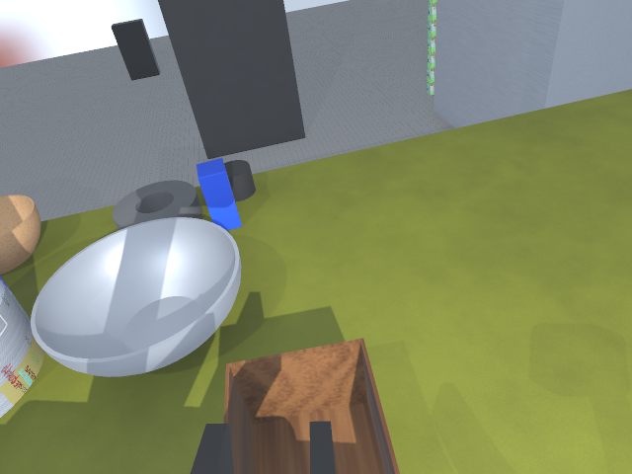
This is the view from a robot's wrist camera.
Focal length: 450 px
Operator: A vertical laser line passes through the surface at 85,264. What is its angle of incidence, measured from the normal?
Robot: 78°.
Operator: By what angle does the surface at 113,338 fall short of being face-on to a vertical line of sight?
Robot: 32°.
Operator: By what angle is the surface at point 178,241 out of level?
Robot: 63°.
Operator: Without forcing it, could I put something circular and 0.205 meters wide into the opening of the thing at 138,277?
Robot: No.
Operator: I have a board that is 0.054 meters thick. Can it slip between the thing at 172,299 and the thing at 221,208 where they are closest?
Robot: No.
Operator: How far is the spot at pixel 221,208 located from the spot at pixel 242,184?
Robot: 0.046 meters.
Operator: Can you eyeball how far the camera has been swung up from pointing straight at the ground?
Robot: 53°.
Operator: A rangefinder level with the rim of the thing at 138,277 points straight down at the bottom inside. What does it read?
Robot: 0.041 meters.
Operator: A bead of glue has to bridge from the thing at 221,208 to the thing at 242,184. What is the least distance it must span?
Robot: 0.016 meters.
